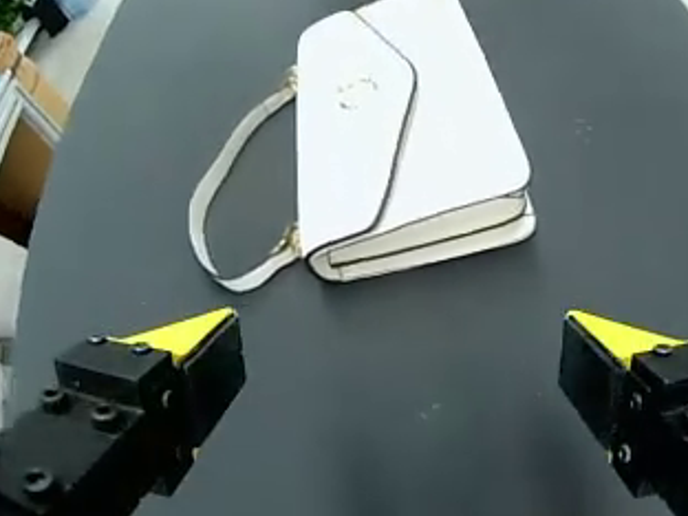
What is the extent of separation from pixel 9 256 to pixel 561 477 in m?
1.273

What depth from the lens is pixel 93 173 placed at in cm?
43.9

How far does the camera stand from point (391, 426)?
25.0 centimetres

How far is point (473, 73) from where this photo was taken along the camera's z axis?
0.258m

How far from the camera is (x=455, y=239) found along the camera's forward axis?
10.13 inches

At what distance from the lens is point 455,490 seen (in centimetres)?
22.4

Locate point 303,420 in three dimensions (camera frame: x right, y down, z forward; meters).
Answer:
(-0.026, 0.098, 0.268)

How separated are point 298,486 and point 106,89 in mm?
502

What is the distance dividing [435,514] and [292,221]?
0.213m

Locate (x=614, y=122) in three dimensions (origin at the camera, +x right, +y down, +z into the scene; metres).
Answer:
(0.186, -0.087, 0.273)

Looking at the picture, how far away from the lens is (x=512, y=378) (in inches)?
9.37

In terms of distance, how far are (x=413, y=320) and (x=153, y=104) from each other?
36.2cm

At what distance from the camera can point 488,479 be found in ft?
0.723

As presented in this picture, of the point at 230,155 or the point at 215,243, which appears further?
the point at 230,155

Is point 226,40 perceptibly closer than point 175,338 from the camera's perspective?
No

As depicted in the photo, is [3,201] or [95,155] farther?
[3,201]

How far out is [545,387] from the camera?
0.229 metres

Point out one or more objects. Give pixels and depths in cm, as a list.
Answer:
- bag (402, 131): 25.7 cm
